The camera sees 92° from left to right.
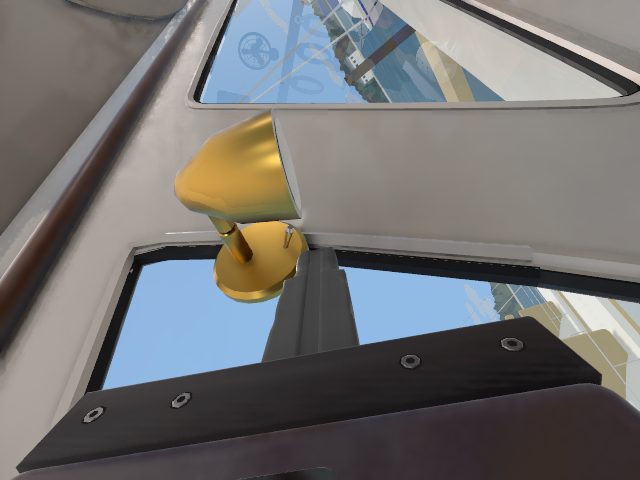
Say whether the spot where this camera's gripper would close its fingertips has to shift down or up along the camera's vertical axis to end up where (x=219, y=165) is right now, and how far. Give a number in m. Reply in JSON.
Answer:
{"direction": "up", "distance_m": 0.058}

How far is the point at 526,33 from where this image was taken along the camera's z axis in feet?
1.55

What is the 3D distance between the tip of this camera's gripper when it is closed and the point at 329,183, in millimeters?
161

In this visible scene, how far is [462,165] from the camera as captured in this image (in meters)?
0.30

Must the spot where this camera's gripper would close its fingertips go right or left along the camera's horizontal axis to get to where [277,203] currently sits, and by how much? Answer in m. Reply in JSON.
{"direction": "left", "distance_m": 0.025}

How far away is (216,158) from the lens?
0.17 metres

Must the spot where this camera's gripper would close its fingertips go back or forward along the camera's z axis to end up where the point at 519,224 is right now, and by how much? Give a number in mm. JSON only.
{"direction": "forward", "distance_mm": 59}

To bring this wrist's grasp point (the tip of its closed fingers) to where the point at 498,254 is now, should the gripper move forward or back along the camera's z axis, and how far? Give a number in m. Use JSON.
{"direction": "forward", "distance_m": 0.042}

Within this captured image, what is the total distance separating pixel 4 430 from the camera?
0.717 ft

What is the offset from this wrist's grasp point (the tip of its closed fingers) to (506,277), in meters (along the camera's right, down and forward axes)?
(0.134, 0.010, 0.037)

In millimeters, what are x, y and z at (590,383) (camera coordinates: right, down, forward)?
(45, 24, 52)

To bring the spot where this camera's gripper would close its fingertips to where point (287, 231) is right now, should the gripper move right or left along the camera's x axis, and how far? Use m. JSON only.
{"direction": "left", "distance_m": 0.026}

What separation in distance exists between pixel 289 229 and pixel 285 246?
0.02 metres

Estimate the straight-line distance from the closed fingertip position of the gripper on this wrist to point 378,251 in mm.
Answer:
85

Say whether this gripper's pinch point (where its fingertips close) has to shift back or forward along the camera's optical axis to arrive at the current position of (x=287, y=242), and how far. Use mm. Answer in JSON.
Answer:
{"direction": "forward", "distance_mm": 68}

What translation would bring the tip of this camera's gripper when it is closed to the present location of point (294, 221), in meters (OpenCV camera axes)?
(-0.025, -0.034, 0.114)

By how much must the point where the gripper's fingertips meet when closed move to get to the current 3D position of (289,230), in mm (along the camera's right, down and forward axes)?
(-24, -24, 58)

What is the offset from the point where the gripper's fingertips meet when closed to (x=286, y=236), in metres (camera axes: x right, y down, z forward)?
(-0.027, -0.019, 0.063)
